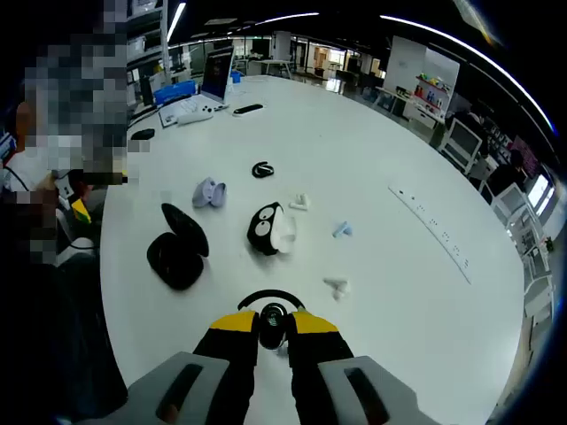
distance between the white table at (372, 133) and the open black-and-white case at (269, 229): 56.6 centimetres
the laptop at (215, 69) depth: 54.6 centimetres
the point at (256, 167) vs the open black earbud case at (177, 253) farther: the point at (256, 167)
the open black-and-white case at (269, 229) depth: 22.1 centimetres
the open black earbud case at (177, 253) ↔ the laptop at (215, 69) distance: 76.7 centimetres
the point at (203, 223) camera range: 26.9 centimetres
the point at (304, 96) depth (from camera): 76.8 centimetres
depth at the white table at (372, 133): 53.4 centimetres
